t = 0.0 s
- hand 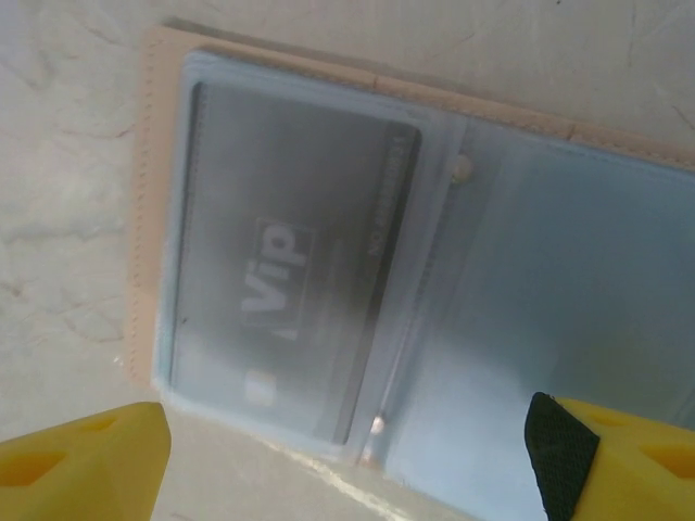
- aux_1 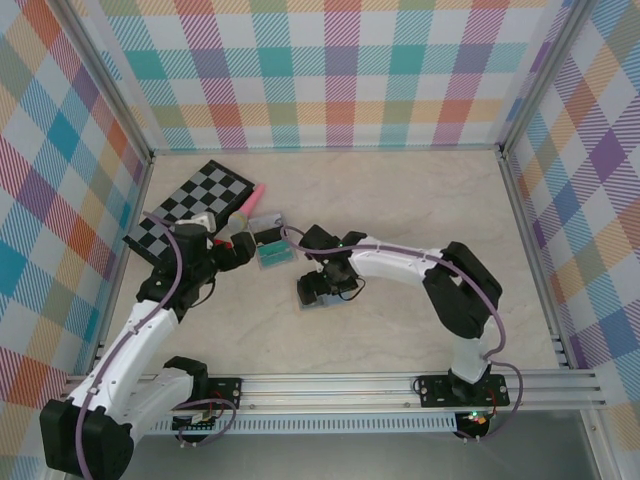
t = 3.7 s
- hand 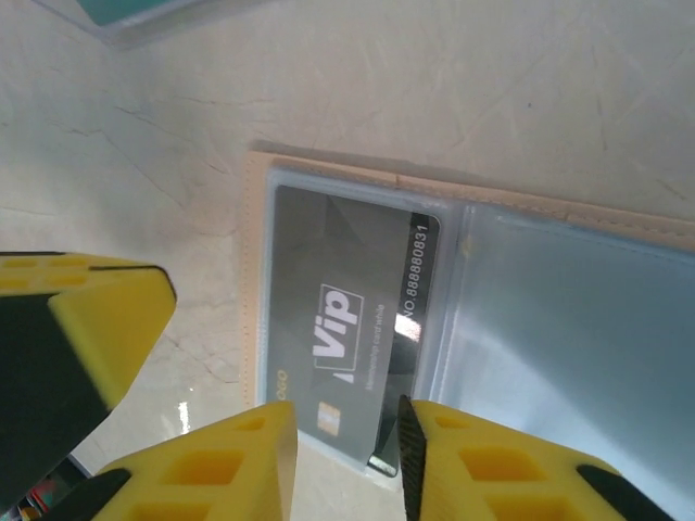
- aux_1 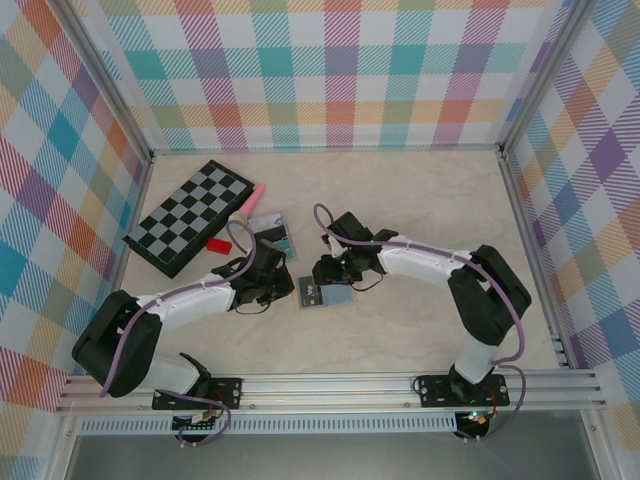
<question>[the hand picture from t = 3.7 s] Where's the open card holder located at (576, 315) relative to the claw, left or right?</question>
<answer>right</answer>
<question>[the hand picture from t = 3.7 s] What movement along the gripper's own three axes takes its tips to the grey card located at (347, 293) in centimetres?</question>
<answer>0.0 cm left, 0.6 cm up and 4.6 cm forward</answer>
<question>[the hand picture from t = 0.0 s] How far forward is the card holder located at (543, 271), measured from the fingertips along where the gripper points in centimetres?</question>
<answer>1.4 cm</answer>
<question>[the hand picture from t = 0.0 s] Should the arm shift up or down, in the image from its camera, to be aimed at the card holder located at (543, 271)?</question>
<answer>up</answer>
